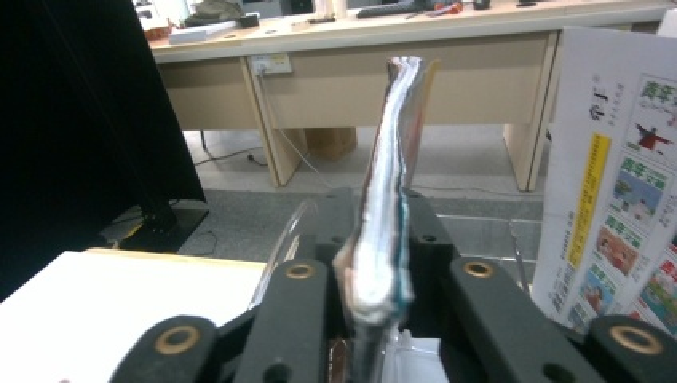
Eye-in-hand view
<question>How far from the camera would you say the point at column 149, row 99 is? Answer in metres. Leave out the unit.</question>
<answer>1.26</answer>
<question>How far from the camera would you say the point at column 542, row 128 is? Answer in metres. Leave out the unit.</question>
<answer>1.38</answer>
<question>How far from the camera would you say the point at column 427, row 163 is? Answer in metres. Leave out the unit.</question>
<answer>1.85</answer>
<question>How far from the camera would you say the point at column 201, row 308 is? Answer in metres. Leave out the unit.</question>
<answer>0.40</answer>
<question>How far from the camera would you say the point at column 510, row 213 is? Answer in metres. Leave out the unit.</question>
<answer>1.44</answer>
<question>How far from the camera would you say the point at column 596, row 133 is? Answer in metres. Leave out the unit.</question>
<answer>0.17</answer>
